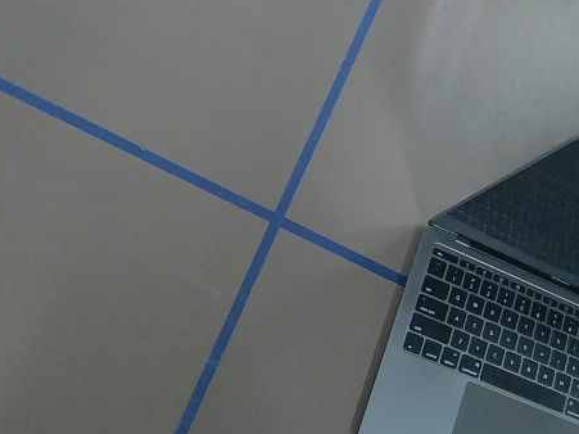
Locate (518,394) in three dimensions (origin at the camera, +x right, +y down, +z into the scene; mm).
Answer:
(216, 168, 559)

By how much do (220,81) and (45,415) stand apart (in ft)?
1.052

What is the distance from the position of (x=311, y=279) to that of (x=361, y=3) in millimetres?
281

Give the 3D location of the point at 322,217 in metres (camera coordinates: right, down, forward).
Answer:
(0.031, 0.001, 0.552)

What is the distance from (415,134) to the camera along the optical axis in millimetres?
588

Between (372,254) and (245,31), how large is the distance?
242 millimetres

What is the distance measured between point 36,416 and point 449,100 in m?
0.474

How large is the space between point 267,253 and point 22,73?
0.261 metres

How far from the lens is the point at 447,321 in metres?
0.555

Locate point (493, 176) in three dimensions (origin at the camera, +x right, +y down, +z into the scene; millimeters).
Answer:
(206, -41, 600)

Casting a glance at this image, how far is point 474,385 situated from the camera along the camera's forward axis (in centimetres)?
55.1

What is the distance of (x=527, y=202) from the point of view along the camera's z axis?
1.549 feet

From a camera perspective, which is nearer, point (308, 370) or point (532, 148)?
point (308, 370)

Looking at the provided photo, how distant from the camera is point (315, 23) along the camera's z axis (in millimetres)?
583

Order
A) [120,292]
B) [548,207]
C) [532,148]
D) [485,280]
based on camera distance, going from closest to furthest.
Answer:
[548,207] → [120,292] → [485,280] → [532,148]

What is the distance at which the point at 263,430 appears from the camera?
50.8 centimetres

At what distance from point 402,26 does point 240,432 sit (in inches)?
16.48

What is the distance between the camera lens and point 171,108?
53.6 centimetres

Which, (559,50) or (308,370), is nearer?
(308,370)

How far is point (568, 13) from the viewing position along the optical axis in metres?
0.655

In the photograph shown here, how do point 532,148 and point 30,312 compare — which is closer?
point 30,312

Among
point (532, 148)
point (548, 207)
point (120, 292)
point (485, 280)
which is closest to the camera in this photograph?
point (548, 207)

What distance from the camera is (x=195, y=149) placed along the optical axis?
0.536 m
